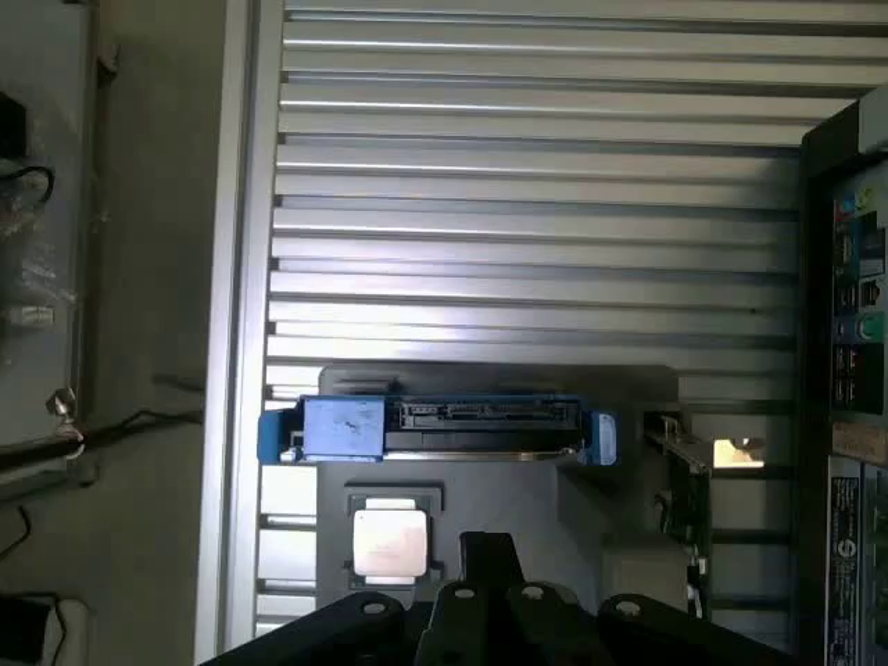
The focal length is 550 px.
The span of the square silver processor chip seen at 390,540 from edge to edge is 43 millimeters.
